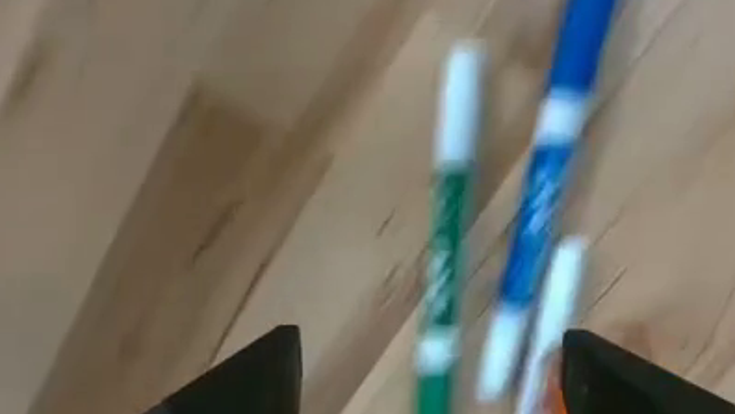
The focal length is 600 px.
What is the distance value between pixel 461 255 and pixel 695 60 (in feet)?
0.265

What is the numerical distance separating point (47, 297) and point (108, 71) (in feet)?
0.237

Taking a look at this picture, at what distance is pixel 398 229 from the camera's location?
0.572 ft

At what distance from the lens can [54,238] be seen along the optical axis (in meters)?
0.181

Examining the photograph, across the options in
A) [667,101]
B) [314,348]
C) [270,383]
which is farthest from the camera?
[314,348]

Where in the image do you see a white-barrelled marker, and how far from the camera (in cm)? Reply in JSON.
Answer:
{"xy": [533, 388], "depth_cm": 17.5}

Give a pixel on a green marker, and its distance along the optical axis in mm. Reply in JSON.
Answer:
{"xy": [438, 270], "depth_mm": 167}

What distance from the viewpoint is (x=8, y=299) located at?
186mm

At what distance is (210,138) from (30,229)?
6.2 cm

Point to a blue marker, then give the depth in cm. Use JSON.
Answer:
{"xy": [561, 103], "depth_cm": 15.4}

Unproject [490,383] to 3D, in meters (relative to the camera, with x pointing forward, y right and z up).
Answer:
(0.176, 0.037, -0.053)

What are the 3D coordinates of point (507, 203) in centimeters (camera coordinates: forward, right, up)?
(17.1, 4.0, 0.1)

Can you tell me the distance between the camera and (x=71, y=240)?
181 mm

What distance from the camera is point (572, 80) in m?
0.152

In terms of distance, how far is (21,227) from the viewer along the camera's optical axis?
18.0 cm

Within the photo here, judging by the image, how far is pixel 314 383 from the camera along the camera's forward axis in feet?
0.616

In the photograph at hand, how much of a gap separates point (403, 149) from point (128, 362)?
4.32 inches

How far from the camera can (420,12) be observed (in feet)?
0.527

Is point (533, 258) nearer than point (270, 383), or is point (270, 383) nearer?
point (270, 383)
